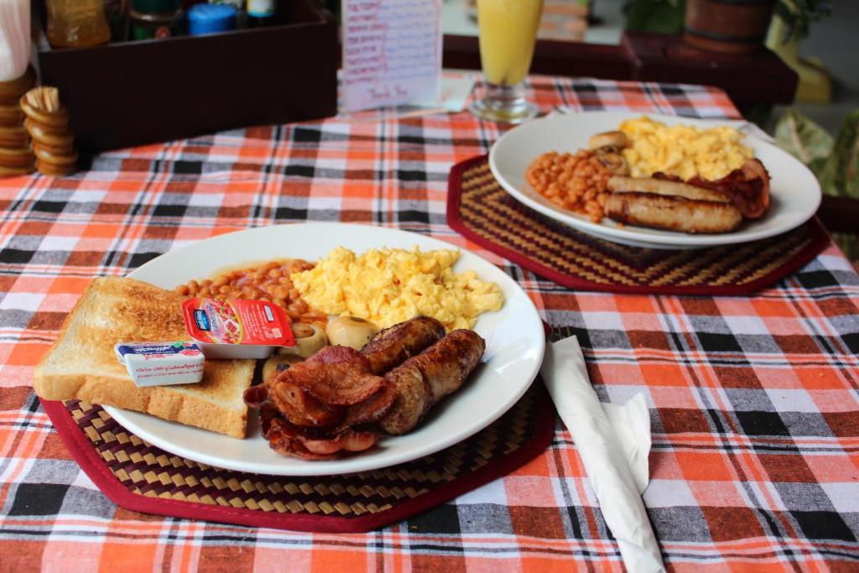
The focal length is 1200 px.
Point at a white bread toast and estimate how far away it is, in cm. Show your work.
Position in the image: (111, 378)
Endpoints: (63, 326), (247, 407)
Size in pixels = sqrt((247 - 63)**2 + (407 - 326)**2) = 201 px
True size ~ 11.6 cm
Distance = focal length * true size / size in pixels = 1200 * 11.6 / 201 = 69.3 cm
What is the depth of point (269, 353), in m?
0.73
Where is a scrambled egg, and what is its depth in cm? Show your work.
Position in the image: (398, 286)
Endpoints: (291, 278), (502, 294)
Size in pixels = sqrt((502 - 291)**2 + (294 - 278)**2) = 212 px
True size ~ 14.0 cm
Distance = focal length * true size / size in pixels = 1200 * 14.0 / 212 = 79.2 cm
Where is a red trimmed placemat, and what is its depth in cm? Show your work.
Position in the image: (296, 494)
Endpoints: (91, 476), (547, 445)
Size in pixels = sqrt((547 - 91)**2 + (476 - 445)**2) = 457 px
True size ~ 25.9 cm
Distance = focal length * true size / size in pixels = 1200 * 25.9 / 457 = 68.0 cm
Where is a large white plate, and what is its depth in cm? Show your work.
Position in the image: (445, 416)
Endpoints: (109, 408), (542, 357)
Size in pixels = sqrt((542 - 109)**2 + (408 - 357)**2) = 436 px
True size ~ 26.6 cm
Distance = focal length * true size / size in pixels = 1200 * 26.6 / 436 = 73.2 cm
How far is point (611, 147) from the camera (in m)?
1.03
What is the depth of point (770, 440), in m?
0.74
